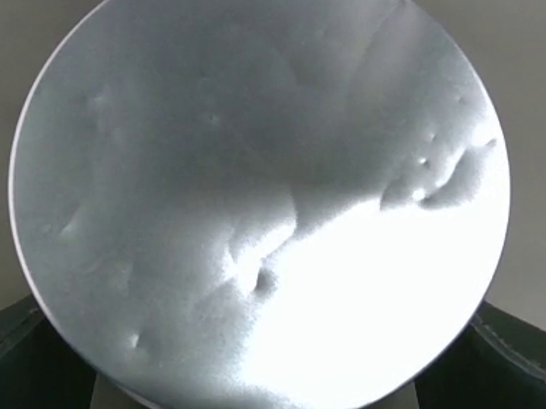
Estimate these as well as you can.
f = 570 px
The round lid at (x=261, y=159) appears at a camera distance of 0.09 m.
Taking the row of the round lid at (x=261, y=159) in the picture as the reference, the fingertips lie below it.
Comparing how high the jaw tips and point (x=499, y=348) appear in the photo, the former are higher.
